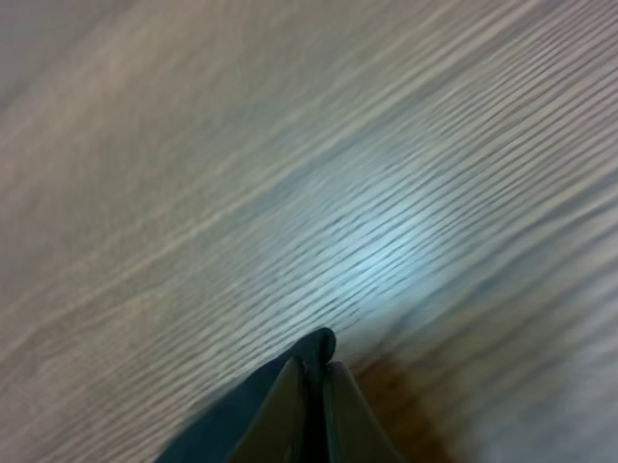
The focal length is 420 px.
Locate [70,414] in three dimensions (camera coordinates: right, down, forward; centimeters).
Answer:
(-13.5, 10.3, 23.5)

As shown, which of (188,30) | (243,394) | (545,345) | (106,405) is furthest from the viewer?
(188,30)

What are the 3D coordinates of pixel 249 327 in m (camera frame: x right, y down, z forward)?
(-0.031, 0.049, 0.214)

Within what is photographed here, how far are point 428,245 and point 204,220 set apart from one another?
0.119 meters

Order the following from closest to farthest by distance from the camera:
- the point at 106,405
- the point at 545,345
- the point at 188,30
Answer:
the point at 545,345 < the point at 106,405 < the point at 188,30

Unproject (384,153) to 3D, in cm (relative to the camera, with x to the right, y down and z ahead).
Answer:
(3.8, -3.9, 20.8)

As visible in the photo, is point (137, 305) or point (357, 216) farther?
point (137, 305)

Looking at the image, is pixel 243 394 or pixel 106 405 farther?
pixel 106 405

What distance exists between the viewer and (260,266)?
0.217 m

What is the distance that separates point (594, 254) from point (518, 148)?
5.6cm

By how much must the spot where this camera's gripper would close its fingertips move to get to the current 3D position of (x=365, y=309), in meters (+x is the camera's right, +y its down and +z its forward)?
(0.026, 0.003, 0.105)

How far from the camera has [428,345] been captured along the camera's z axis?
189mm

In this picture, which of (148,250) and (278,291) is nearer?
(278,291)

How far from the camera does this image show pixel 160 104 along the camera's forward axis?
25.0 centimetres

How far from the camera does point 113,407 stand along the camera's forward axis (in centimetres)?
22.9

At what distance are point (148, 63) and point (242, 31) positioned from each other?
63 millimetres

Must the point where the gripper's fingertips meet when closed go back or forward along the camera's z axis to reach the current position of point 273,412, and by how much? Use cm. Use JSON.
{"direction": "back", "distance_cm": 2.7}

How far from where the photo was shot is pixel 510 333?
0.592 feet

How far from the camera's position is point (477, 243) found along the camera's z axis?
0.190m

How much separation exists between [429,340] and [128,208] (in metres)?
0.181

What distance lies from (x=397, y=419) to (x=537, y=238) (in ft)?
0.337

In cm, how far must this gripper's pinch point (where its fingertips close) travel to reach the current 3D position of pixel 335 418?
3.0

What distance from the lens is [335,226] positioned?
209 mm

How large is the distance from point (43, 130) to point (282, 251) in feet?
0.612

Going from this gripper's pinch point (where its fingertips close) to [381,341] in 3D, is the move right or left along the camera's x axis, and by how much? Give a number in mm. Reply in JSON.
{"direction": "right", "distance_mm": 33}

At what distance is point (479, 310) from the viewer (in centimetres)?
18.5

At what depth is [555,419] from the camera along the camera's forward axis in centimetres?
17.1
